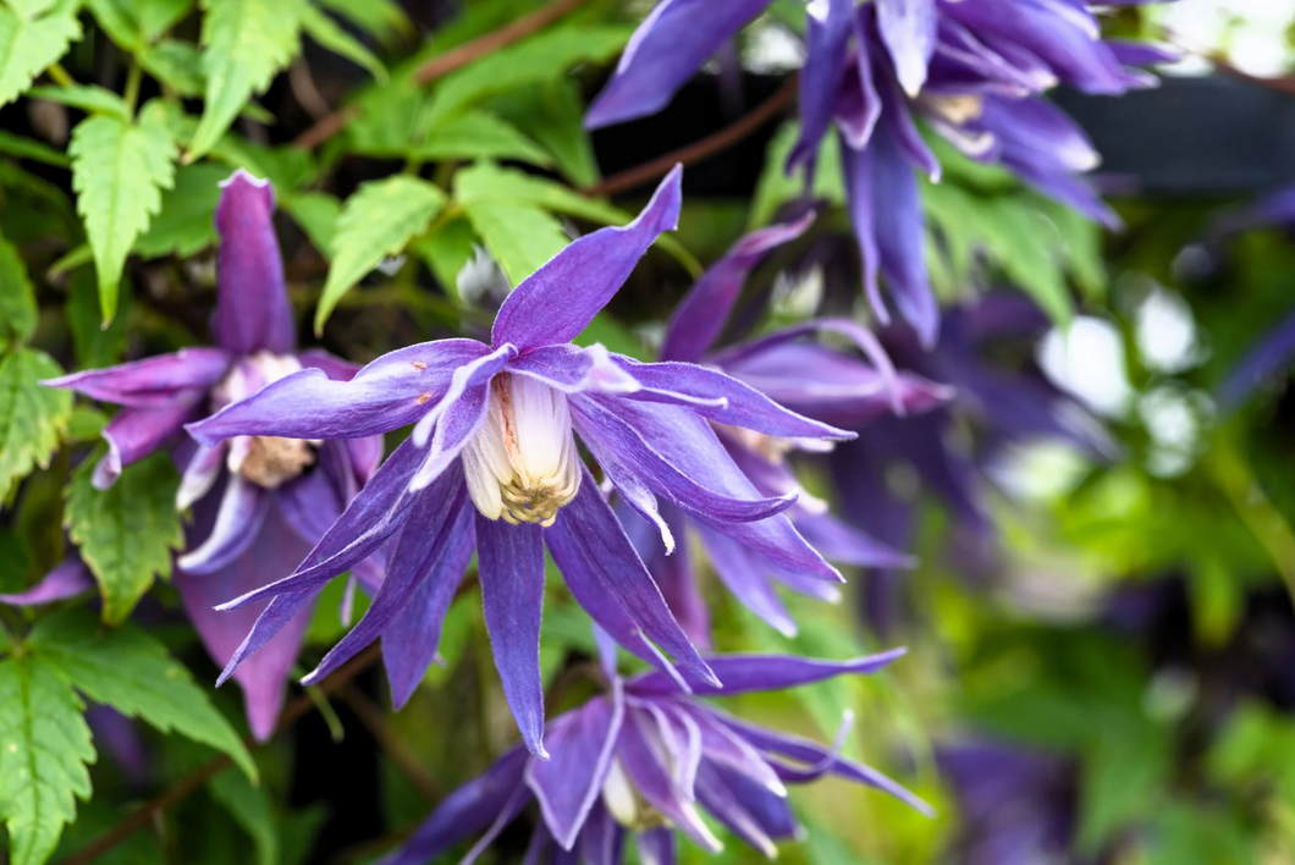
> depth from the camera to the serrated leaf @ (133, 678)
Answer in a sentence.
The serrated leaf @ (133, 678) lies at roughly 9.9 inches from the camera.
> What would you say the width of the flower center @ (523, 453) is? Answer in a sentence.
The span of the flower center @ (523, 453) from edge to edge is 0.5 inches.
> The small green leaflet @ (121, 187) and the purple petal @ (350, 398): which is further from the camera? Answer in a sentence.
From the camera's viewpoint, the farther of the small green leaflet @ (121, 187) and the purple petal @ (350, 398) is the small green leaflet.
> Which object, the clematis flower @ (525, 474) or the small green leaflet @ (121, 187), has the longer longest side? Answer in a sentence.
In the comparison of the clematis flower @ (525, 474) and the small green leaflet @ (121, 187), the larger is the clematis flower.
